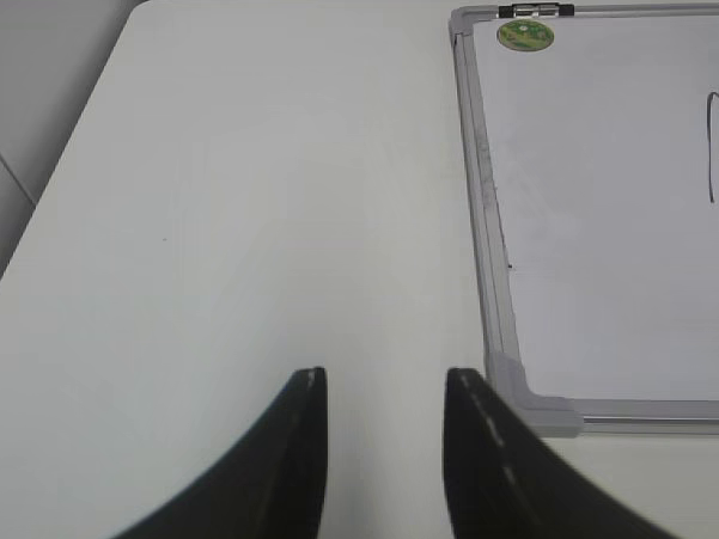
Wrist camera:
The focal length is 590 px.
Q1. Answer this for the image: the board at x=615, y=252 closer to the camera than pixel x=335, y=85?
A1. Yes

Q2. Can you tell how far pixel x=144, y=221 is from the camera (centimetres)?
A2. 46.3 cm

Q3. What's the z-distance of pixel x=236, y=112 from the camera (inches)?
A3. 21.3 in

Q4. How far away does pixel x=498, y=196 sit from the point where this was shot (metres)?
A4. 0.456 m

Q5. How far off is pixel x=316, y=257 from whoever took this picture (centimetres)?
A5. 43.5 cm

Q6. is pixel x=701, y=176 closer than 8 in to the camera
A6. No

